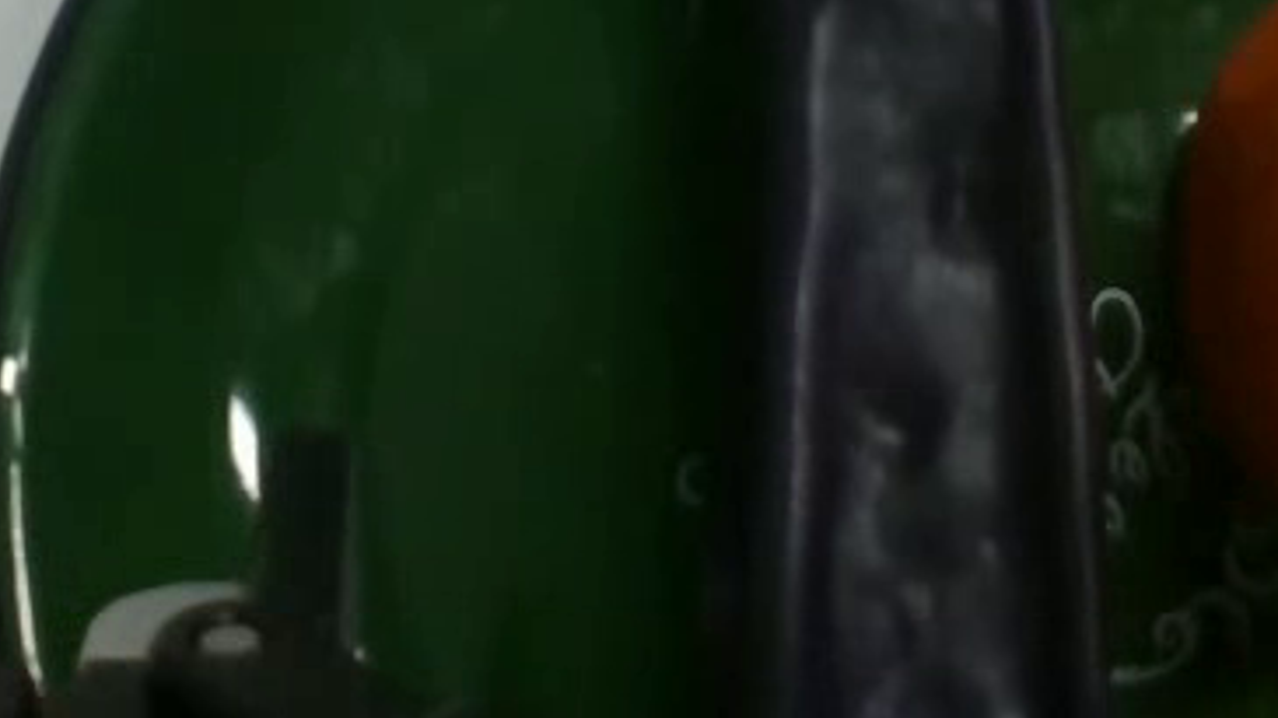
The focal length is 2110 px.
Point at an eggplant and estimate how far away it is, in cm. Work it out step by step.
Position in the image: (926, 677)
Edge pixels: (770, 92), (1060, 81)
Size in pixels = √((1060 - 770)² + (92 - 81)²) = 290 px
Physical size ≈ 2.8 cm
Distance from the camera = focal length × physical size / size in pixels = 2110 × 2.8 / 290 = 20.4 cm
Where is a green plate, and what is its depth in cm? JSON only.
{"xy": [379, 152], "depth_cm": 24.9}
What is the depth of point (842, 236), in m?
0.202
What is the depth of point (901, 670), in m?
0.186
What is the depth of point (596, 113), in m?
0.251
